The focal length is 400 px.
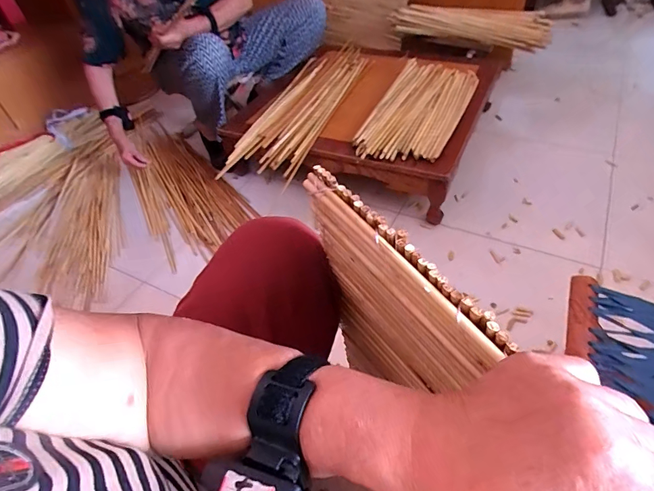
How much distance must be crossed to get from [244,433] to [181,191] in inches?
44.58

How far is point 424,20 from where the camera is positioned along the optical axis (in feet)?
4.658

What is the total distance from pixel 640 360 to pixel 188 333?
1.847ft

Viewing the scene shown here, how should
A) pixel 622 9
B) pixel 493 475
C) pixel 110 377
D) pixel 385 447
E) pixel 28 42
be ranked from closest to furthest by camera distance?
pixel 493 475
pixel 385 447
pixel 110 377
pixel 28 42
pixel 622 9

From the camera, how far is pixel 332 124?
1125mm

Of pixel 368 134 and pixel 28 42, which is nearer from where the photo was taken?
pixel 368 134

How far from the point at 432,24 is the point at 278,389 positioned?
4.970ft

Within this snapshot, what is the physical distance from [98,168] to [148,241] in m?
0.575

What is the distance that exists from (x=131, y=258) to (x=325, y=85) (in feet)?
2.575

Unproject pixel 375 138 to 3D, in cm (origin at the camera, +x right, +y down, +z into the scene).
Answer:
(12.5, -27.3, 101.1)

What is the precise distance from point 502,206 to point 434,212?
199 mm

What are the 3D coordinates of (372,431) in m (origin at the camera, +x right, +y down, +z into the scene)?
(0.024, 0.097, 0.207)

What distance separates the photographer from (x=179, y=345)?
28.2cm

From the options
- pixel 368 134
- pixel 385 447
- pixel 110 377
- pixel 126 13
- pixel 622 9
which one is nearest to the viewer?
pixel 385 447

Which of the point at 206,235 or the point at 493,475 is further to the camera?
the point at 206,235

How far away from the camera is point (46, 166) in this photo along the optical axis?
1.398m

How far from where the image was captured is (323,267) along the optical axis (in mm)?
470

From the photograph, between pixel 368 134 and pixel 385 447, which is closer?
pixel 385 447

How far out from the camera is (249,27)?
4.027 feet

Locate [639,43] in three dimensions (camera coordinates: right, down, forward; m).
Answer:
(1.257, -0.811, 1.593)

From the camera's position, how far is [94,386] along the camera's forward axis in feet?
0.780

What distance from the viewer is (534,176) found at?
3.733 ft

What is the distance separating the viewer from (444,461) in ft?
0.613
